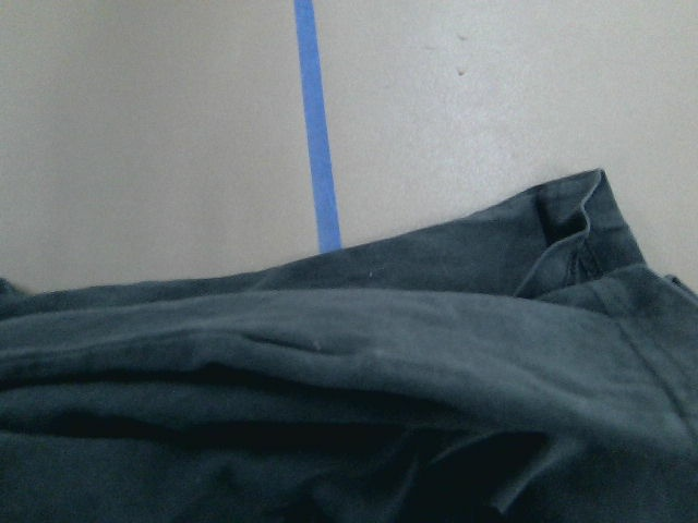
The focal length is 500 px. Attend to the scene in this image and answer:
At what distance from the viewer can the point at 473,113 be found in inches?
9.56

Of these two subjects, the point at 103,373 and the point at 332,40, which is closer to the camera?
the point at 103,373

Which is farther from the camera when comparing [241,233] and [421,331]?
[241,233]

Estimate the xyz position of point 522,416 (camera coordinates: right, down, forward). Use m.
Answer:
(0.048, 0.044, 0.142)

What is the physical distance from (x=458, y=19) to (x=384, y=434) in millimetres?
210

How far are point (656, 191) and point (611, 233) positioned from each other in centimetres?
3.7

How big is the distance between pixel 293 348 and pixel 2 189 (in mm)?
179

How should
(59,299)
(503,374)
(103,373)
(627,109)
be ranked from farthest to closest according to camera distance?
(627,109) → (59,299) → (103,373) → (503,374)

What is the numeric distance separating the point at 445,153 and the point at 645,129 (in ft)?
0.315

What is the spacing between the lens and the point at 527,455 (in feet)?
0.571

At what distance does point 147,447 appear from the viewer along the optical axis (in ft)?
0.555

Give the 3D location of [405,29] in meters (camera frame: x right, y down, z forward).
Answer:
(0.028, -0.118, 0.259)

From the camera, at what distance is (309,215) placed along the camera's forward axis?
228 millimetres

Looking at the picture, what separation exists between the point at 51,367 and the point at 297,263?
0.318 feet

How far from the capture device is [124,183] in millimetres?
235

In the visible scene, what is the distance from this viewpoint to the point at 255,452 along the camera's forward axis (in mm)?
162

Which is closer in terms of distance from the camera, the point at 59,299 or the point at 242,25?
the point at 59,299

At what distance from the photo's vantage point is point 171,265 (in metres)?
0.222

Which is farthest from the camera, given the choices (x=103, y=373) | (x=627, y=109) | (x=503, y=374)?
(x=627, y=109)

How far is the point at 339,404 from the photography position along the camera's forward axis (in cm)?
15.1

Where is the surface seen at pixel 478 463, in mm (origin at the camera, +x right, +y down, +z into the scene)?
(44, 71, 174)

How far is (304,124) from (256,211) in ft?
0.163

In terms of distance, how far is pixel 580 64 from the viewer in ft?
0.822
